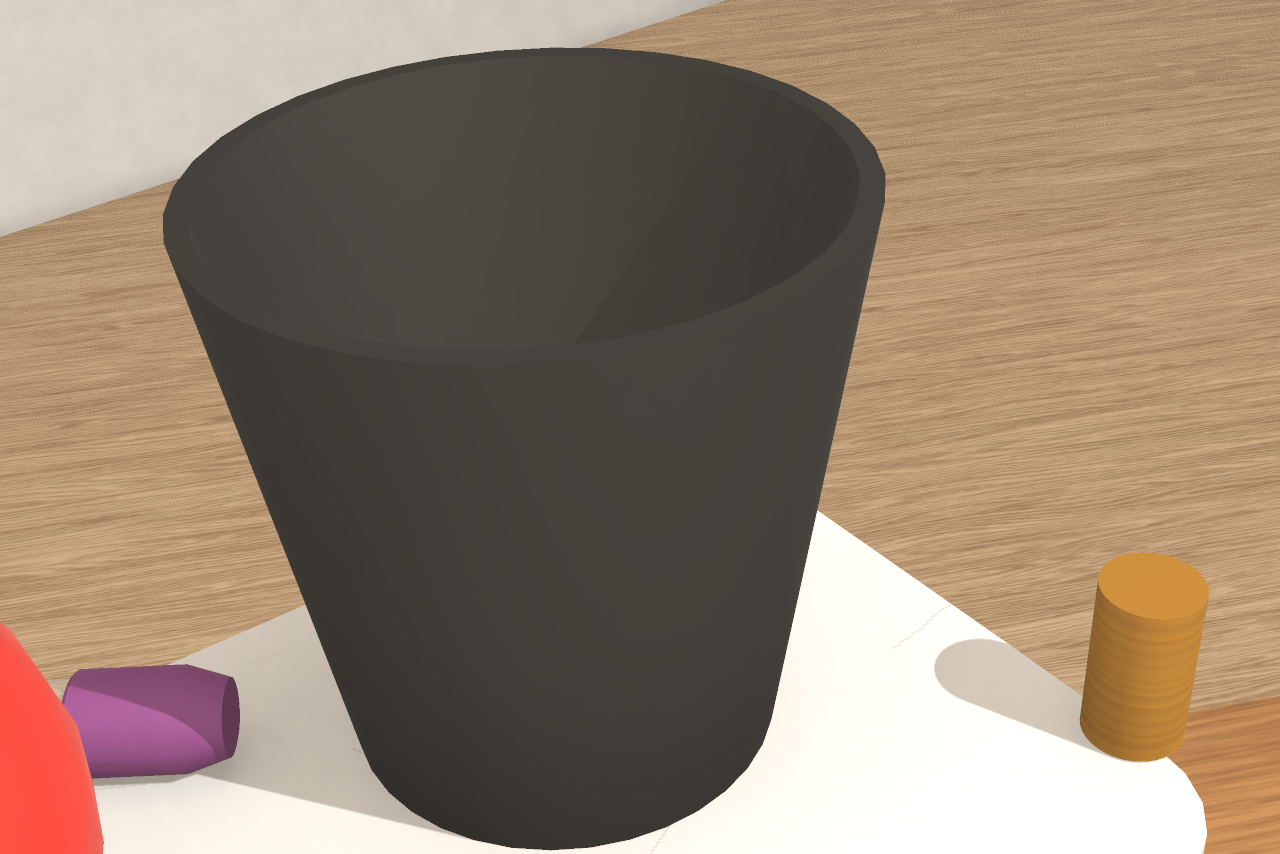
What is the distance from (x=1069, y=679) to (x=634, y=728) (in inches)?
75.69

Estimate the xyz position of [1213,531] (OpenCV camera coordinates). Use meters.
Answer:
(0.729, 0.133, 2.287)

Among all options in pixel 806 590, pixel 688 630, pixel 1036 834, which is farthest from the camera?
pixel 806 590

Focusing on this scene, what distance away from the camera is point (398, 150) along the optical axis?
249 millimetres

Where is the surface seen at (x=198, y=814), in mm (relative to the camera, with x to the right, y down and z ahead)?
(-60, 53, 244)

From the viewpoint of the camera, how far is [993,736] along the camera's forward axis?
0.251 meters

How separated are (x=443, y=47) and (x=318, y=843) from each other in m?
3.415

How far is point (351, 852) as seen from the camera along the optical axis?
23.7cm

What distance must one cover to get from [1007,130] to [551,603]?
10.686 feet

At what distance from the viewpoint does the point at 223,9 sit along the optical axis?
3.206 metres

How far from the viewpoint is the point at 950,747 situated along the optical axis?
250 millimetres

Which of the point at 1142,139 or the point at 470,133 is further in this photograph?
the point at 1142,139

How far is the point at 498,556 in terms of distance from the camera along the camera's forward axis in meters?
0.199

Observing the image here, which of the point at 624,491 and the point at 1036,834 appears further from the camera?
the point at 1036,834

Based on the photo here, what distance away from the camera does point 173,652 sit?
2.160m

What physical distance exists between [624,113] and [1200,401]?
2.424 meters

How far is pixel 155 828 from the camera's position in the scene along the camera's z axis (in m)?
0.242
